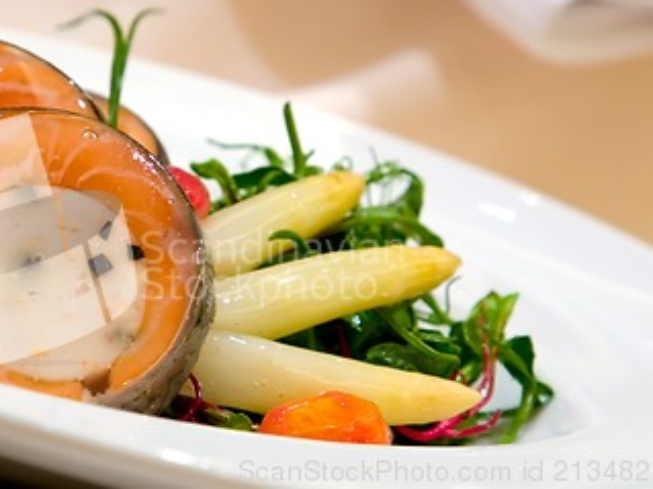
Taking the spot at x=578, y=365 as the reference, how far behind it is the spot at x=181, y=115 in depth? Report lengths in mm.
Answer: 82 mm
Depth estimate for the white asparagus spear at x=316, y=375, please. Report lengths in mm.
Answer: 411 mm
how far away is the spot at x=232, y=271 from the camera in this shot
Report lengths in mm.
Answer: 439 mm
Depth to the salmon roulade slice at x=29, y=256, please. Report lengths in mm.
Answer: 366 mm
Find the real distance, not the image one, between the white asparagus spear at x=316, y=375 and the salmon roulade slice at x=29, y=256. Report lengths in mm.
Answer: 76 mm
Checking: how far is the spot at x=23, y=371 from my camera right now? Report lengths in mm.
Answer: 359 mm
